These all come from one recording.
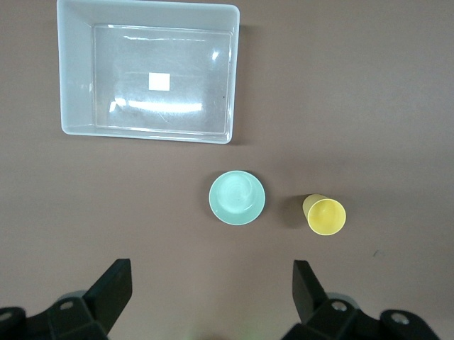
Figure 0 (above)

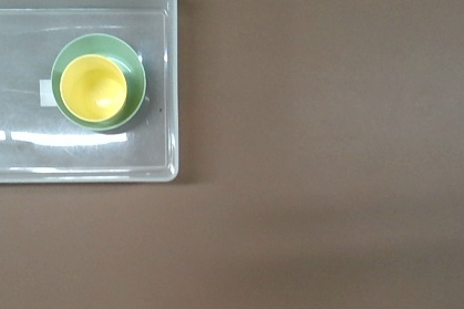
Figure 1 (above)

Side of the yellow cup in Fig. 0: right.
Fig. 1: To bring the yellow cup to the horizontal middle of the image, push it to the right.
